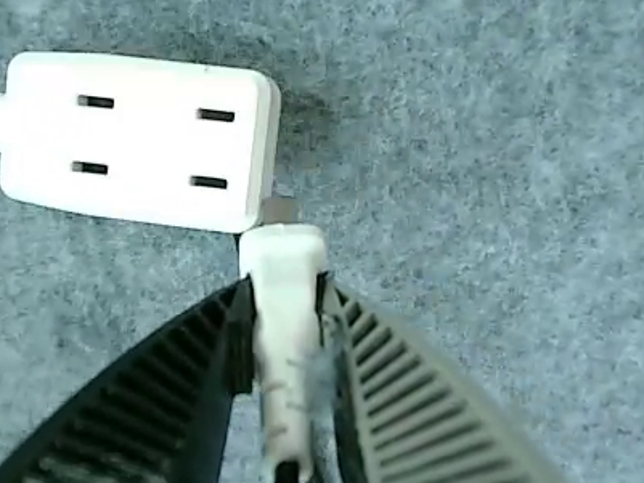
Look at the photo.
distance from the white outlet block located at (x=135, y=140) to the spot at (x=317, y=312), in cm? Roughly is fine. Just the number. 5
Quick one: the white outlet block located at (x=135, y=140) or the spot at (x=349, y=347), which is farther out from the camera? white outlet block located at (x=135, y=140)
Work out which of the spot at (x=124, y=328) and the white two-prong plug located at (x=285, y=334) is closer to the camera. white two-prong plug located at (x=285, y=334)
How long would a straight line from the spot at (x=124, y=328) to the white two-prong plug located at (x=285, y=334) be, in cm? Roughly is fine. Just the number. 8
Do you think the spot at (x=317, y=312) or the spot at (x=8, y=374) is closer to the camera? spot at (x=317, y=312)
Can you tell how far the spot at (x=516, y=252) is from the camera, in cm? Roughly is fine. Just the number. 19
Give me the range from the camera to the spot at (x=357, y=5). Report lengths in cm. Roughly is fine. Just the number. 16
